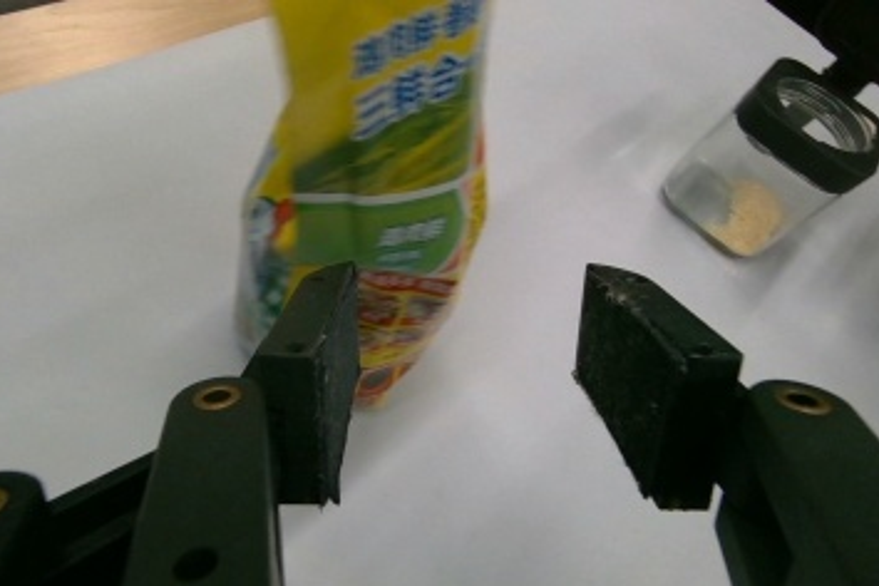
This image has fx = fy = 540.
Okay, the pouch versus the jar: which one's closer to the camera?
pouch

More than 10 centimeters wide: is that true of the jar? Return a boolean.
False

